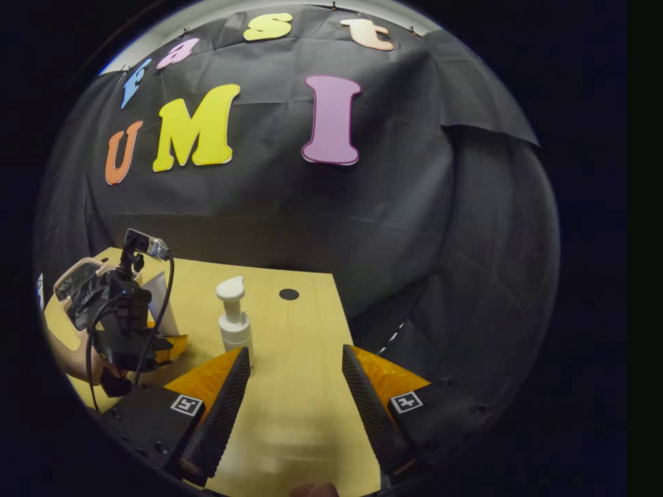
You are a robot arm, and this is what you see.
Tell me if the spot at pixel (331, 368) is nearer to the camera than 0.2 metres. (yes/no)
no
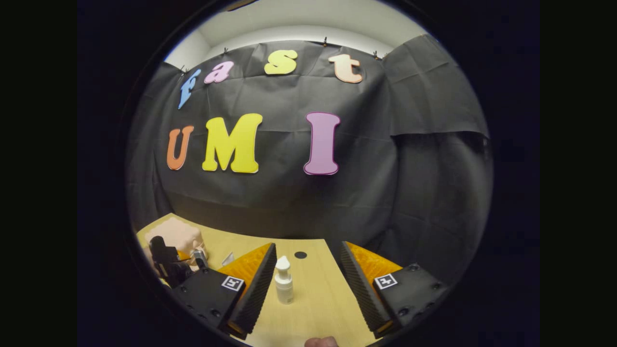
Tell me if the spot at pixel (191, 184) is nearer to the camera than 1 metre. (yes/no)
yes
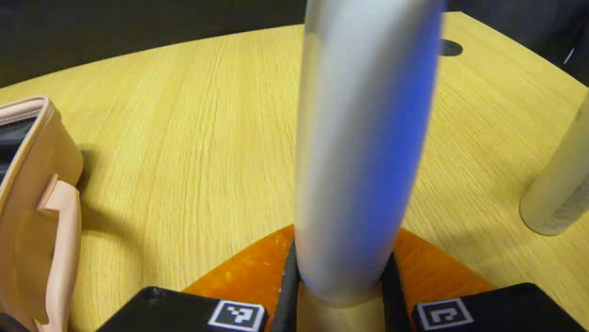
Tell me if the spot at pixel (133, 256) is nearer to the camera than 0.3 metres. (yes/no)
yes
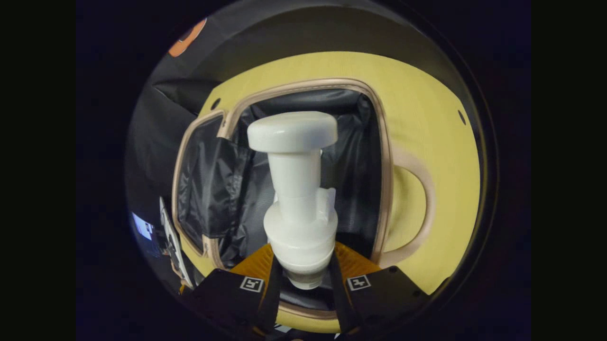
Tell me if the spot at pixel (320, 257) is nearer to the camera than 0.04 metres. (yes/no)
no
